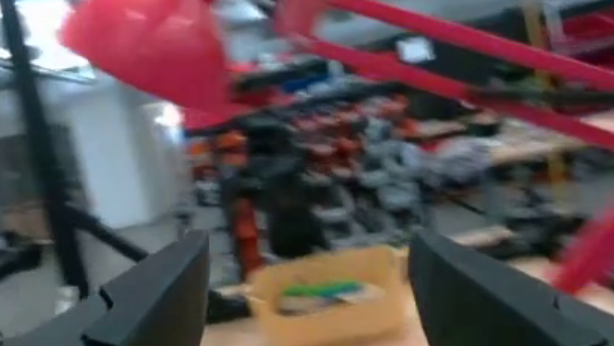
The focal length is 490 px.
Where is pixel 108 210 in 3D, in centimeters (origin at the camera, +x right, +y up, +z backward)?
(-218.2, -40.8, -523.0)

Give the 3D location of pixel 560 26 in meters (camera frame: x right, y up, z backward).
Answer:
(1.943, 1.133, -3.976)

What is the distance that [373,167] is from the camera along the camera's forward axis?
234.2 cm

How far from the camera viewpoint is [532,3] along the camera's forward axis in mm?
4612

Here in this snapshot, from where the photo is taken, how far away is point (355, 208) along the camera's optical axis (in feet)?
7.951

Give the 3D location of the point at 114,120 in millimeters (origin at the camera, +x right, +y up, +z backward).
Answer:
(-2130, 577, -5257)

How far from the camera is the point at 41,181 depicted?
28.11 inches

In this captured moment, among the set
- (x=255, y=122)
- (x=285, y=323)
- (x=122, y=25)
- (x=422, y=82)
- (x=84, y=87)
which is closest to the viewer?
(x=122, y=25)

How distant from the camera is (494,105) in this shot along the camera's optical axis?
31.0 centimetres

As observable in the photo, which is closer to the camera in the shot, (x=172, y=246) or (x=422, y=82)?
(x=172, y=246)

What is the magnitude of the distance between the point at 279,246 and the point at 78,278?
320 mm

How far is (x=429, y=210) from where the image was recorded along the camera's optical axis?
2.417 meters

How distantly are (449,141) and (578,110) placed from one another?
2.177 m

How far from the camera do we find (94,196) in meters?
5.212

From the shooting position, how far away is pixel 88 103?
5.191m

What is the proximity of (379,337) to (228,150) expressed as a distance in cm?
216.5

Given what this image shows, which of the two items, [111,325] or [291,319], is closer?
[111,325]

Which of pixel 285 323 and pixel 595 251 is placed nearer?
pixel 595 251

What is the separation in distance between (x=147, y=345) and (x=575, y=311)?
0.195 ft

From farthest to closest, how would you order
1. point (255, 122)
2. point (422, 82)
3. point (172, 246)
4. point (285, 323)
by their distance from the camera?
point (255, 122), point (285, 323), point (422, 82), point (172, 246)

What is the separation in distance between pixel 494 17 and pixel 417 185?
3.002 m

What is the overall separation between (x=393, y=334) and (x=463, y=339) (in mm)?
559

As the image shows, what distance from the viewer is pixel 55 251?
729 millimetres
